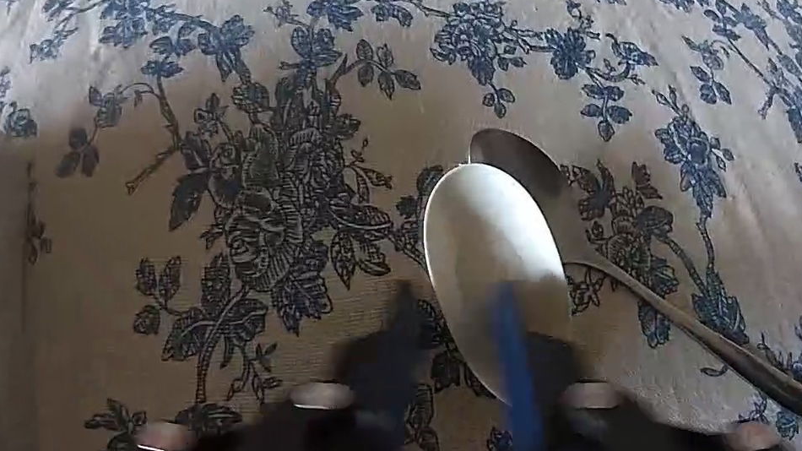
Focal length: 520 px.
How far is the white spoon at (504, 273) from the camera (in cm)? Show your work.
True size ≈ 3.1 cm
Edge pixels: (438, 301), (558, 252)
Apparent size = sqrt((558 - 438)^2 + (301 - 252)^2) = 130 px
Distance = focal length * true size / apparent size = 520 * 3.1 / 130 = 12.4 cm
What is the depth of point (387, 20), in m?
0.17
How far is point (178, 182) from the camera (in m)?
0.14
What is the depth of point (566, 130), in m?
0.17
